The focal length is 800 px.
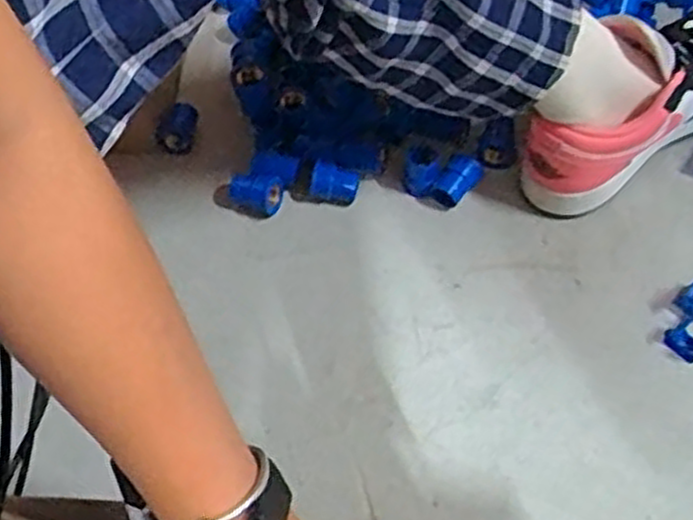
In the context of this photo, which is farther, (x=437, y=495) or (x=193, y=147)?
(x=193, y=147)

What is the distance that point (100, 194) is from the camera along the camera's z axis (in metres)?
0.274

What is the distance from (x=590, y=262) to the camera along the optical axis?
2.069 feet

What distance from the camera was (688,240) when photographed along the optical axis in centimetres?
63.8

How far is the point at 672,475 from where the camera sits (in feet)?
1.787

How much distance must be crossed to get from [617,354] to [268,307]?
26.7 cm

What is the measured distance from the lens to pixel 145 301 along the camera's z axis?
0.957 feet

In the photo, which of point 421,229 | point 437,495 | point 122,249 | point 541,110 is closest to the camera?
point 122,249

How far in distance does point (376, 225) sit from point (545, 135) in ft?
0.500

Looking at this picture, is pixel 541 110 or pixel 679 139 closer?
pixel 541 110

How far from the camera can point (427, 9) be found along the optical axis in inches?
19.70

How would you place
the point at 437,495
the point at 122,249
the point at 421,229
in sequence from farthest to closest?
1. the point at 421,229
2. the point at 437,495
3. the point at 122,249

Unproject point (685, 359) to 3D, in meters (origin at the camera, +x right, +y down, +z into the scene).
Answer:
(0.250, 0.073, 0.590)

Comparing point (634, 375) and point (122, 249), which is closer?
point (122, 249)

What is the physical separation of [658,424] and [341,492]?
0.750 feet

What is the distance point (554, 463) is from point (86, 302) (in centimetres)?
38.0

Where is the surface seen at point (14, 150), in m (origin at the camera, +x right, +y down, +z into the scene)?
(-0.104, -0.034, 0.250)

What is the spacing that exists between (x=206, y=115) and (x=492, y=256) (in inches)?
11.24

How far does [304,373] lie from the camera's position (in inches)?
23.62

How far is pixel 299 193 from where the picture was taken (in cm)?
67.9

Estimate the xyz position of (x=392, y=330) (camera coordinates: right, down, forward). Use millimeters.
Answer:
(35, 54, 609)

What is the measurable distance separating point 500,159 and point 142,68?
367mm

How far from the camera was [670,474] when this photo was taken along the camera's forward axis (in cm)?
54.5
